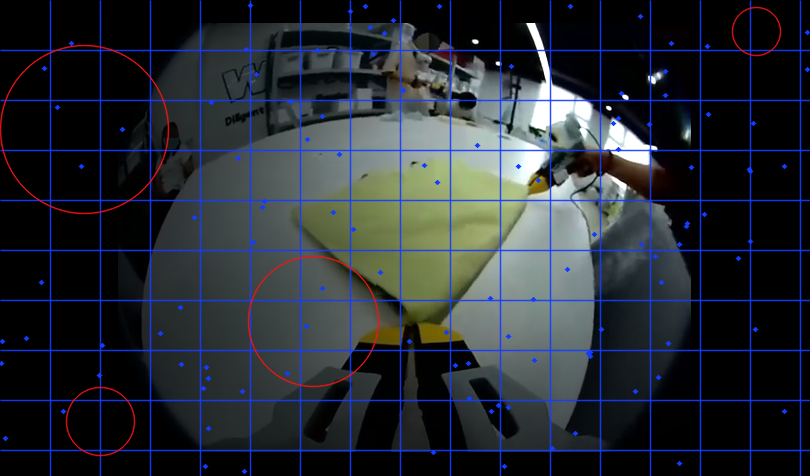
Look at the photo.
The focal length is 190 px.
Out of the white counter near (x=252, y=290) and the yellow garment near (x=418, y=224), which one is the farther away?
The yellow garment
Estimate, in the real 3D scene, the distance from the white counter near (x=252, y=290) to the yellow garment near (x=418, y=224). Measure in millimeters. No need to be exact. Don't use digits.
One hundred seventy-six millimetres
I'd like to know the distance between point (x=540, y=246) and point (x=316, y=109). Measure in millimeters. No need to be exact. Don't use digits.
Two thousand eight hundred thirty-six millimetres
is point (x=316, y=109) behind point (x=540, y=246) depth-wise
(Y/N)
Y
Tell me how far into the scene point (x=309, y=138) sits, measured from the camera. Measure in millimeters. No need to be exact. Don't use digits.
Five hundred twenty millimetres
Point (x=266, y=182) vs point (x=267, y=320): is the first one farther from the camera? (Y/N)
Y
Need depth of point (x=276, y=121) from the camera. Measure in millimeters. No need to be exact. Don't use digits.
One thousand two hundred fifty-three millimetres
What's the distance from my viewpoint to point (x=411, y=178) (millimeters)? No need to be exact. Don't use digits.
Two hundred eighty-six millimetres
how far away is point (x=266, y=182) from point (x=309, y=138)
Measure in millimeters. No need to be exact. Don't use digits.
Three hundred fifty-one millimetres
